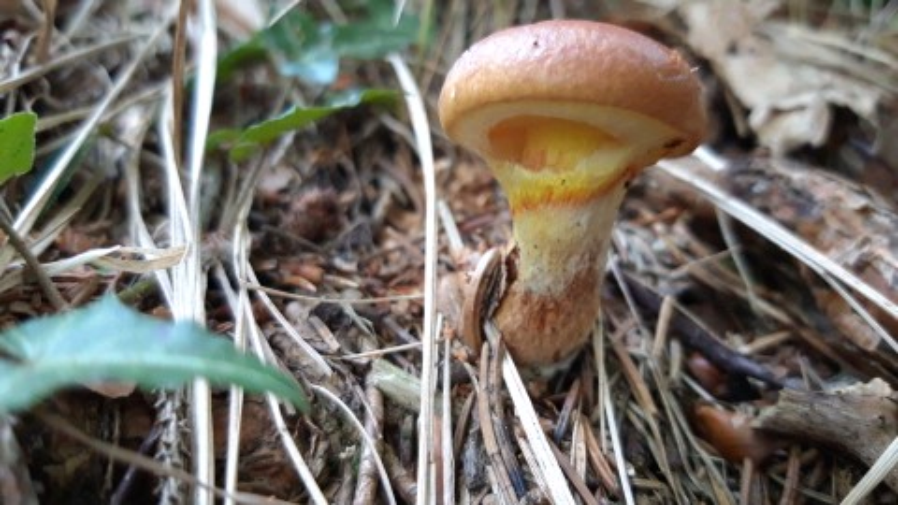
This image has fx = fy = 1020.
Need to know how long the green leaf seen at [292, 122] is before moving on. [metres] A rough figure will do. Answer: ~0.04 metres
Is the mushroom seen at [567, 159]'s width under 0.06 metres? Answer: yes
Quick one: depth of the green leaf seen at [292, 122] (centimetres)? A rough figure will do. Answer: ~23 centimetres
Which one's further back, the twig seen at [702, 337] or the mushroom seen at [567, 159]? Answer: the twig
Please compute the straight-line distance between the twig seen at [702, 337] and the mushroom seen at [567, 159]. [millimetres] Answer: ~63 millimetres
